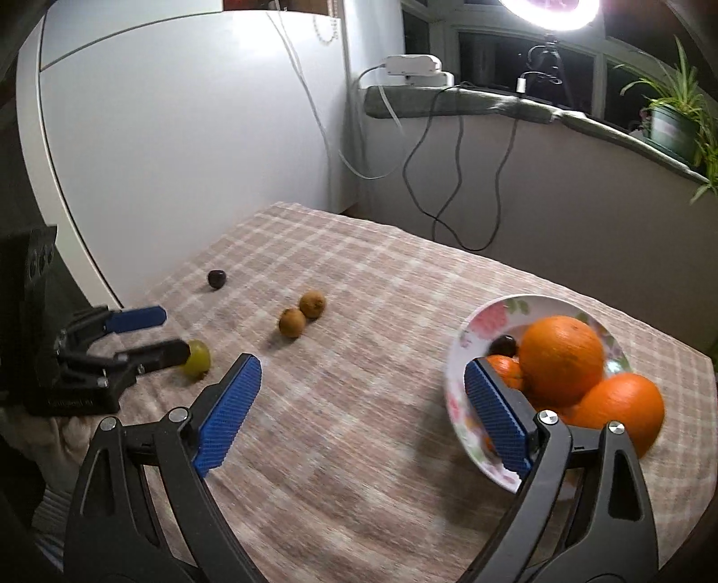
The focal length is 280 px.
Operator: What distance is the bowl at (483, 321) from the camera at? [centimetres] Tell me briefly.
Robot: Roughly 20.9 centimeters from the viewpoint.
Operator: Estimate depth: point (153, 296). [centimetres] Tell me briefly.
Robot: Approximately 31.2 centimeters.
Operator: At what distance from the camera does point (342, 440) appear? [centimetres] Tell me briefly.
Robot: Maybe 17.3 centimeters.
